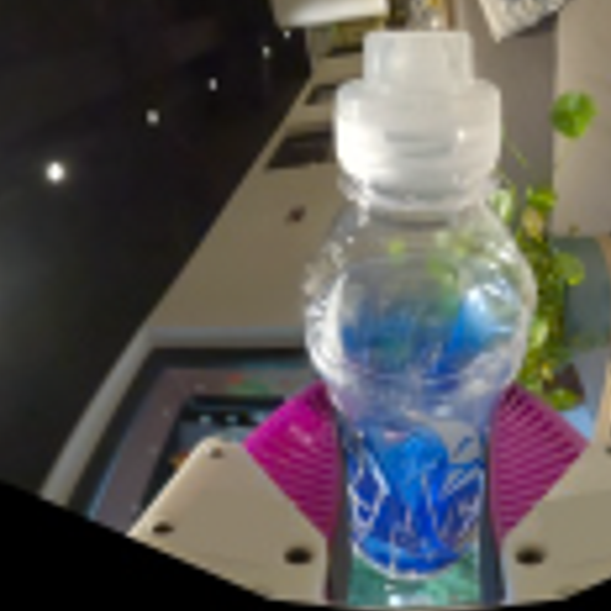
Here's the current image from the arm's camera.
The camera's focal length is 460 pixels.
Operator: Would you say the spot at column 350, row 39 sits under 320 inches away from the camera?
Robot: Yes.
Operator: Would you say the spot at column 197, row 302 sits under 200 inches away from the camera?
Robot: Yes.
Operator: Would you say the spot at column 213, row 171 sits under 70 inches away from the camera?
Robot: No.
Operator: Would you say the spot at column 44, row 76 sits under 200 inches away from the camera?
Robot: Yes.
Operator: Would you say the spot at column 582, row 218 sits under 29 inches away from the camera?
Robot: No.
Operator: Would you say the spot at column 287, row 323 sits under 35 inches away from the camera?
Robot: No.
